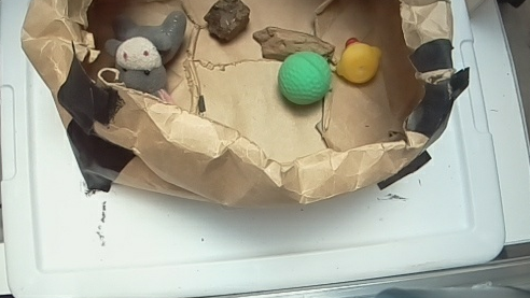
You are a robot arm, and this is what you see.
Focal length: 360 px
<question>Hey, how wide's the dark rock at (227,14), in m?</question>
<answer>0.037 m.</answer>
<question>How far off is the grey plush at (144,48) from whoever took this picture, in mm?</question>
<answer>258 mm.</answer>
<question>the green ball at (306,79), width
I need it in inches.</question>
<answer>1.6 in.</answer>
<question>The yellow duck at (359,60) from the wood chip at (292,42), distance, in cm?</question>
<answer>5.4 cm.</answer>
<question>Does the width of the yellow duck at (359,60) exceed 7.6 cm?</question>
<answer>No.</answer>
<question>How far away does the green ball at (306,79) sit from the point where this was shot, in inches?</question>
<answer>10.5 in.</answer>
